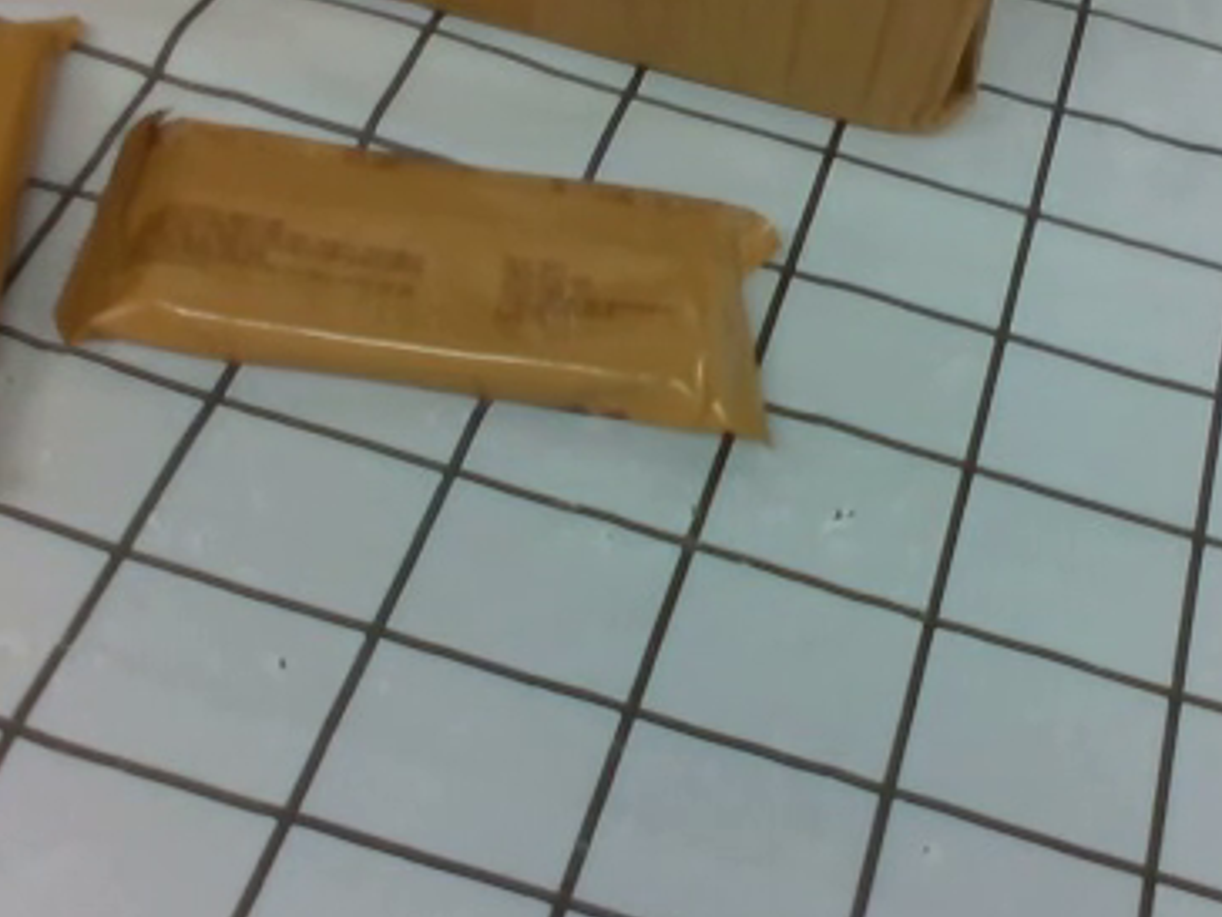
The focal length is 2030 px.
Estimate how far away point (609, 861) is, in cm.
34.5
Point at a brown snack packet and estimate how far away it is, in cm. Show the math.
Location: (253, 250)
Endpoints: (94, 226), (745, 318)
Span in the image = sqrt((745 - 94)^2 + (318 - 226)^2) = 657 px
Physical span ≈ 12.8 cm
Distance = focal length * physical span / span in the image = 2030 * 12.8 / 657 = 39.5 cm
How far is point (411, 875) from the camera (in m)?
0.34
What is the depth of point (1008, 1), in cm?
50.6
